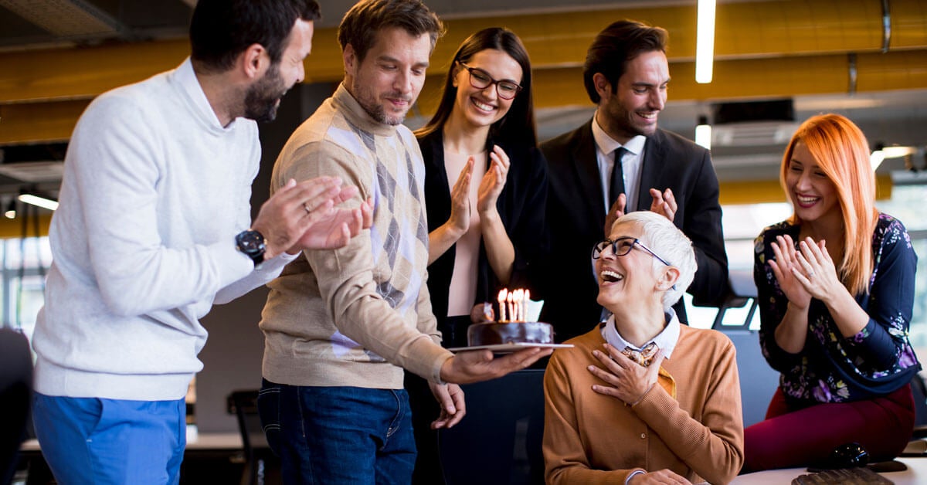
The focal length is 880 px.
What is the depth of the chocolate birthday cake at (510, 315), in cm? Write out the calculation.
Edge pixels: (467, 330), (552, 330)
Physical size ~ 16.1 cm
Apparent size = 552 - 467 = 85 px
Depth = focal length * physical size / apparent size = 880 * 16.1 / 85 = 166.7 cm
